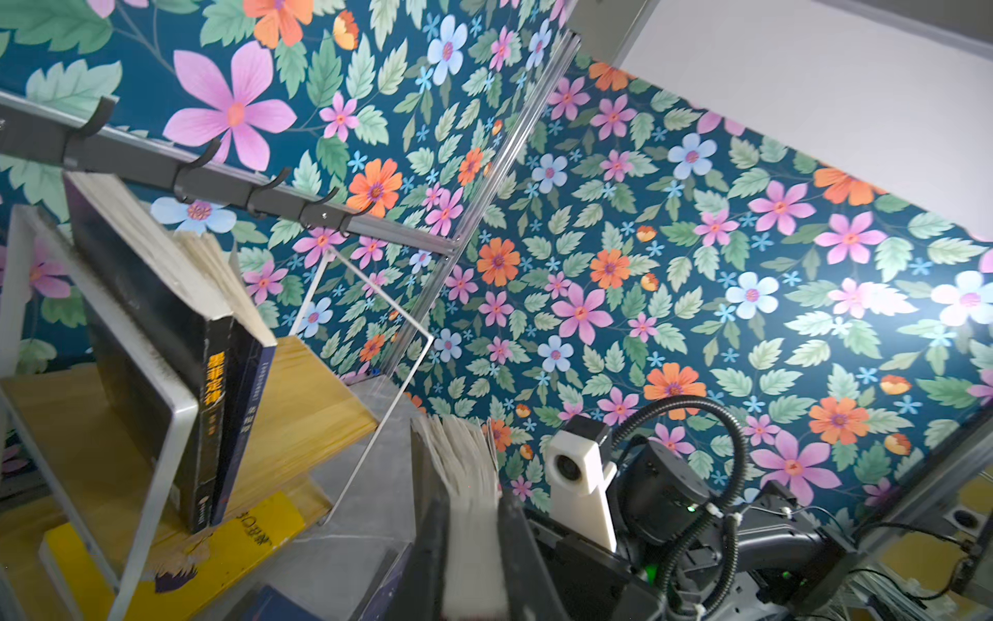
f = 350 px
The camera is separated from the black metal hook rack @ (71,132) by 27.4cm.
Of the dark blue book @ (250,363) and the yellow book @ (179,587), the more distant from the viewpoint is the yellow book.
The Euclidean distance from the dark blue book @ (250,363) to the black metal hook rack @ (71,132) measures 24.5cm.
